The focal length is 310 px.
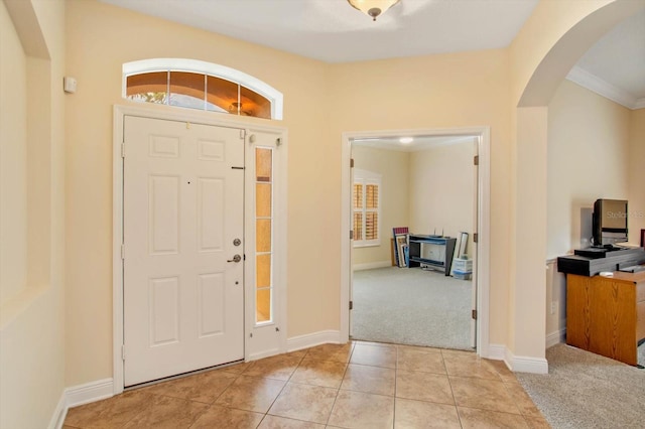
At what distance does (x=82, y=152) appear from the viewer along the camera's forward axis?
222 centimetres

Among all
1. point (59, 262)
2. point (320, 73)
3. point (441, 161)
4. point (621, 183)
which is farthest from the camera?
point (441, 161)

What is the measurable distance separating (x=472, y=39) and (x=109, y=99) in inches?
118

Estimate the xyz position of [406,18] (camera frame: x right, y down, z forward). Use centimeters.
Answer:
(66, -154, 247)

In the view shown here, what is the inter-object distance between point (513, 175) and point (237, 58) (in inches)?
104

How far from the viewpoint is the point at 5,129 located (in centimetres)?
154

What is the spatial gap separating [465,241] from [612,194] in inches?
112

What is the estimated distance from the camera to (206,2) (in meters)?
2.30

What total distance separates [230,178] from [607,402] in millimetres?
3396

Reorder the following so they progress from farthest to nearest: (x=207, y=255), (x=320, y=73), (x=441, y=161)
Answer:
(x=441, y=161) → (x=320, y=73) → (x=207, y=255)

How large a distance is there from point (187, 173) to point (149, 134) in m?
0.40

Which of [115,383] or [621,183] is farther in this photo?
[621,183]

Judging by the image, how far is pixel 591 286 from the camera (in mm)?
3121

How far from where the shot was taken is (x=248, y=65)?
285 centimetres

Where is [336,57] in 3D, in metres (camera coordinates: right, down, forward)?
(0.13, -1.55, 3.11)

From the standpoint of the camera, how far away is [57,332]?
2049 millimetres

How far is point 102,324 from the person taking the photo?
230cm

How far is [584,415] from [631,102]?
401cm

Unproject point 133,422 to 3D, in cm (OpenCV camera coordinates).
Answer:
(-123, 136, 205)

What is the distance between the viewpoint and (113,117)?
231cm

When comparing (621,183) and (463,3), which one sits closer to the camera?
(463,3)

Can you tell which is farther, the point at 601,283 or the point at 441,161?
the point at 441,161

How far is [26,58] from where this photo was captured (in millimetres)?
1800
